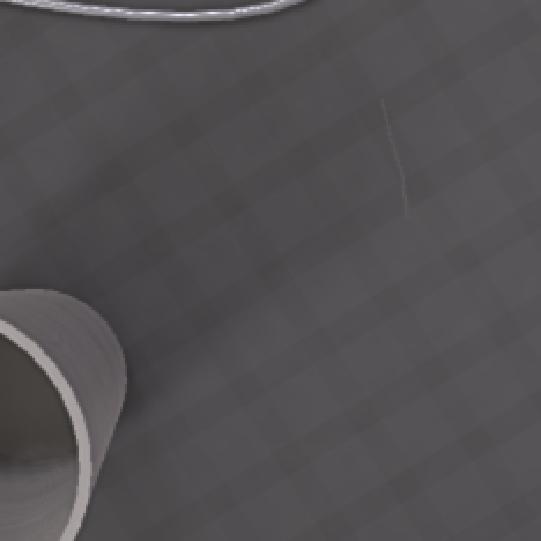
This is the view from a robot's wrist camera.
Relative to the camera, the spot at [394, 449] sits at a depth of 329 millimeters.
The range from the camera to the spot at [433, 112] is 307 millimeters.
In this image, the depth of the spot at [3, 223] is roughly 333 millimeters.
As far as I can tell, the spot at [3, 181] is 331 millimeters from the camera.
The segment joining the spot at [394, 449] and the spot at [33, 488] has a length of 117 millimeters.
